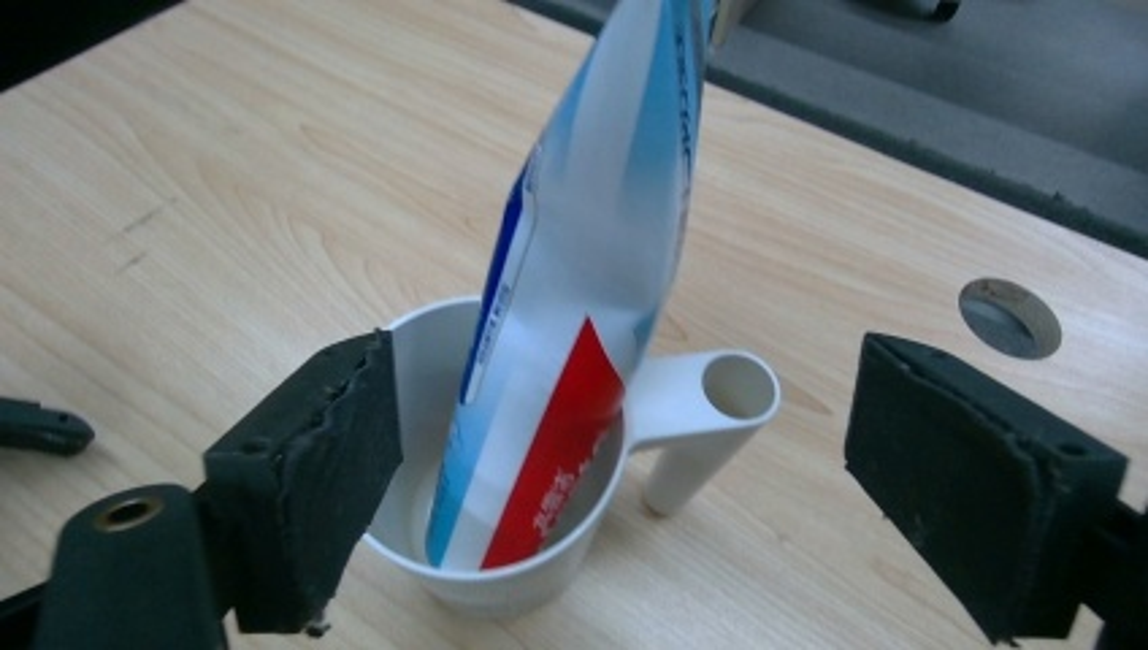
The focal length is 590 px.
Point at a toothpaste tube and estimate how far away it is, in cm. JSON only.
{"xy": [588, 250], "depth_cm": 11.7}
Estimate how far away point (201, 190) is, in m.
0.31
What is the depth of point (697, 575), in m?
0.22
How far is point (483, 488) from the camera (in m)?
0.16
